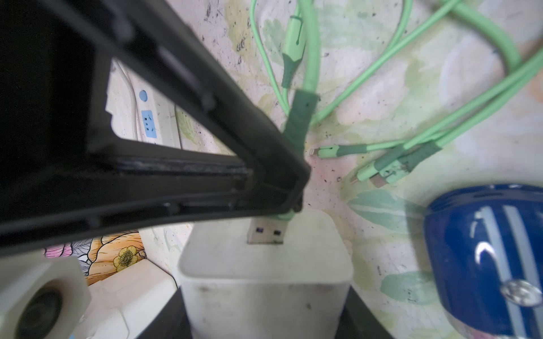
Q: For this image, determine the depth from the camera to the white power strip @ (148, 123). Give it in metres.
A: Depth: 0.256 m.
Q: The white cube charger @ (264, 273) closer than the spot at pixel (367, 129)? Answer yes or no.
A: Yes
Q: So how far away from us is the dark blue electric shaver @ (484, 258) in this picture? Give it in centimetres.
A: 7.8 cm, roughly.
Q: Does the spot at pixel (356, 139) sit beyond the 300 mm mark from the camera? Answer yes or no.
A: No
